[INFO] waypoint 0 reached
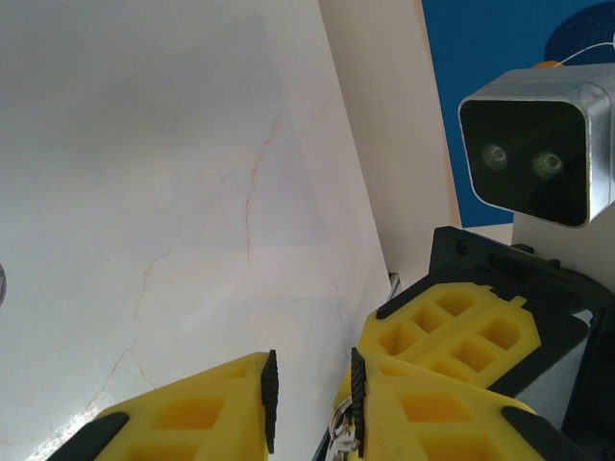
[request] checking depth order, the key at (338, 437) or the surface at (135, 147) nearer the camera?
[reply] The key at (338, 437).
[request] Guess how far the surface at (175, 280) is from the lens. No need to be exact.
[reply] About 263 mm.
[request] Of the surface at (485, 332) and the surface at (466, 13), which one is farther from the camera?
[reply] The surface at (466, 13).
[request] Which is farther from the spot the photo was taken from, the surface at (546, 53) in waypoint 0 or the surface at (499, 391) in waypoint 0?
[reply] The surface at (546, 53) in waypoint 0.
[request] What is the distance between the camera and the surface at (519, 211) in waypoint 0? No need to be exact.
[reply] About 130 mm.
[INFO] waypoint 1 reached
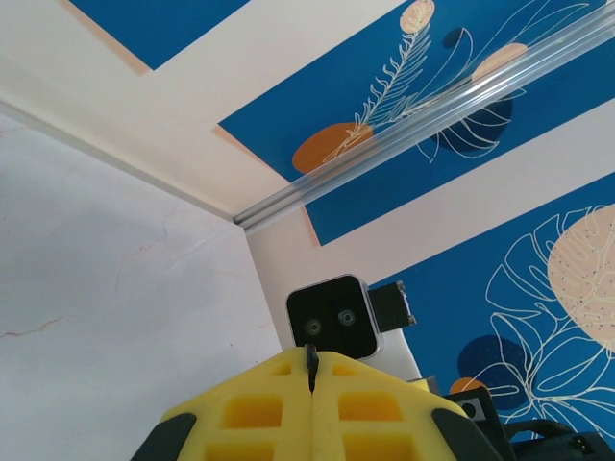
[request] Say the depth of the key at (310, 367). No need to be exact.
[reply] About 80 mm.
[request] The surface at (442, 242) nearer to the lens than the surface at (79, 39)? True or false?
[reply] False.
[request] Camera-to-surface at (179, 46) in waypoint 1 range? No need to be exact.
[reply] About 430 mm.
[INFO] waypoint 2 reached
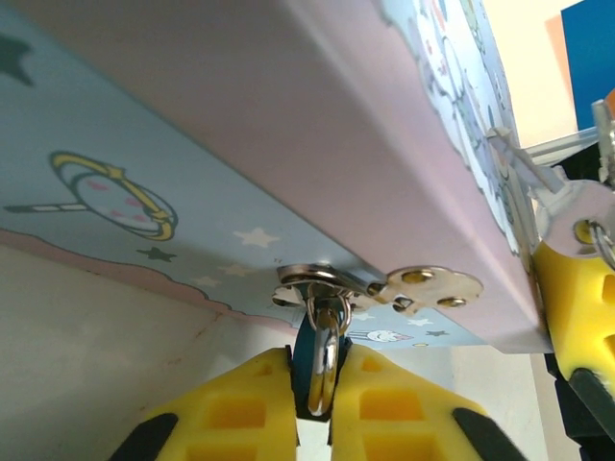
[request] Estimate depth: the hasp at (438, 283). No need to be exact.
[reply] About 67 mm.
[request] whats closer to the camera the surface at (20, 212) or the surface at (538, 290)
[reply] The surface at (20, 212).
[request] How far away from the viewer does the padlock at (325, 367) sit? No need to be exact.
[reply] About 72 mm.
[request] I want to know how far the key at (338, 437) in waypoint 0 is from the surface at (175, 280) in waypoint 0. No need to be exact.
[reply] About 189 mm.
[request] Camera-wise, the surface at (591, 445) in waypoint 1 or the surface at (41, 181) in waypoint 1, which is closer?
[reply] The surface at (591, 445) in waypoint 1.
